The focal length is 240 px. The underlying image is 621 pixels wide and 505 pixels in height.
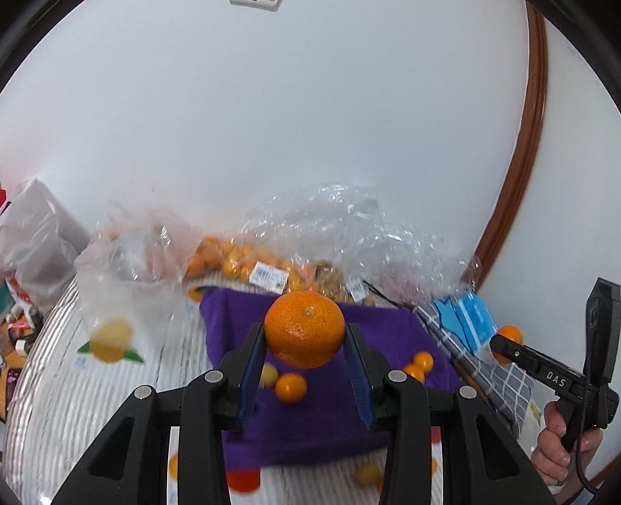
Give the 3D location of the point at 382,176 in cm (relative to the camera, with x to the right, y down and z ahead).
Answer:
(14.9, -15.9, 47.2)

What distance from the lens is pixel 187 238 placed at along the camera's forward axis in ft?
1.008

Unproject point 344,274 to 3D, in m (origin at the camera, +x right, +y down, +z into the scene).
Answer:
(0.061, 0.039, 0.435)

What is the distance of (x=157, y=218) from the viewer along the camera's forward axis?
0.229 m

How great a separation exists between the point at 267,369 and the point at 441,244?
22.36 inches

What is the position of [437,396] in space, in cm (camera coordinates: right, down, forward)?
(4.6, 5.1, 6.7)

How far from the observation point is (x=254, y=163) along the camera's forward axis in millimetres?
398

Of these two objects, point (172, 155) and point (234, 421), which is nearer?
point (234, 421)

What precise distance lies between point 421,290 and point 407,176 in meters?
0.249

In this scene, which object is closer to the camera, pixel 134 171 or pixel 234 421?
pixel 234 421

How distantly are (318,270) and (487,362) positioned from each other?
1.309 ft

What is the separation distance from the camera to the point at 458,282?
1.878ft

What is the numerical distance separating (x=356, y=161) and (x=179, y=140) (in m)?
0.328

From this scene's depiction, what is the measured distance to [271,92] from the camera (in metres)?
0.345

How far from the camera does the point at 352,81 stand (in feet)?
1.193

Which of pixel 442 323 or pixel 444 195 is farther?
pixel 444 195

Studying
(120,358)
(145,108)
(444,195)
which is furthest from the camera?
(444,195)

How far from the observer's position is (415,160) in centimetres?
47.1

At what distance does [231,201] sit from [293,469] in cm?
40.8

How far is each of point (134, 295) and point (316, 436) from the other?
0.286 m

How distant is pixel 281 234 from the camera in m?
0.430

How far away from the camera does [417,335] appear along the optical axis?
0.369m

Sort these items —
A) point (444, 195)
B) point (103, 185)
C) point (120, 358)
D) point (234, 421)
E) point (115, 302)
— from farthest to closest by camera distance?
point (444, 195), point (103, 185), point (115, 302), point (120, 358), point (234, 421)
